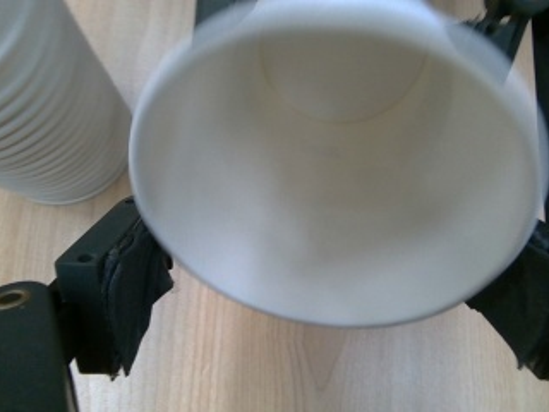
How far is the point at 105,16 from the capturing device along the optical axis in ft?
0.679

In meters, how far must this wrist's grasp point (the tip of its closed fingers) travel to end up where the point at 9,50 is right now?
0.090

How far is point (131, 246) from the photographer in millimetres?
75

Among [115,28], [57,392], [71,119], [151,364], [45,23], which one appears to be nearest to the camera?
[57,392]

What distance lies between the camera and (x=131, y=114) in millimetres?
197

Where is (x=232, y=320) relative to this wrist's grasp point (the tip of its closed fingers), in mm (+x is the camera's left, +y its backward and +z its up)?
(30, -73, -55)

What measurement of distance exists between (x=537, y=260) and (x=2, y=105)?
13.4 centimetres

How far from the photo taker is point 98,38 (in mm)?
204

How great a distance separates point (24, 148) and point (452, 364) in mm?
214

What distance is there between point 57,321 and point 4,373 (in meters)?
0.012

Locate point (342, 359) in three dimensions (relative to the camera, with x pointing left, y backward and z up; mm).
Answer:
(-34, -187, -77)

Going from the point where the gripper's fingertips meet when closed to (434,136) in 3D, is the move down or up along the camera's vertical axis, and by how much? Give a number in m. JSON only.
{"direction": "up", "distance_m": 0.018}

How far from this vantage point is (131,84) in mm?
201

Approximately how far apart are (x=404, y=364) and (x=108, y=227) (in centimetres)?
16.9

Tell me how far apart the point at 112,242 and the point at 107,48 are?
17.3 cm

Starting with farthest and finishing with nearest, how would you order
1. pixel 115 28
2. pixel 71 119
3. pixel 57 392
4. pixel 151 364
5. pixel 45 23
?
pixel 115 28 → pixel 151 364 → pixel 71 119 → pixel 45 23 → pixel 57 392

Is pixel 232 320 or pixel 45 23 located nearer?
pixel 45 23

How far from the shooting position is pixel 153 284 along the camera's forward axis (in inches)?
3.39

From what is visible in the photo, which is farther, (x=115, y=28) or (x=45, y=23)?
(x=115, y=28)

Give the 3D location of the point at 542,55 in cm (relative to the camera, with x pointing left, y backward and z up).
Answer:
(-20.1, -27.9, 11.3)

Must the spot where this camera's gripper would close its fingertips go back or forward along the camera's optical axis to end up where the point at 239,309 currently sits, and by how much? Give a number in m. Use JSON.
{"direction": "forward", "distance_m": 0.074}

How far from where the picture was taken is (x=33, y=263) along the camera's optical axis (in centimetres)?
18.0

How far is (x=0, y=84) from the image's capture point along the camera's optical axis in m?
0.098

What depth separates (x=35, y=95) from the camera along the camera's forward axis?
10.9cm

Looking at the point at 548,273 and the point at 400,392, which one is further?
the point at 400,392

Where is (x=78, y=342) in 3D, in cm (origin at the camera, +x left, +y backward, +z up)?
(3.7, -6.9, -2.6)

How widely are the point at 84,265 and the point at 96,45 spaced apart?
183mm
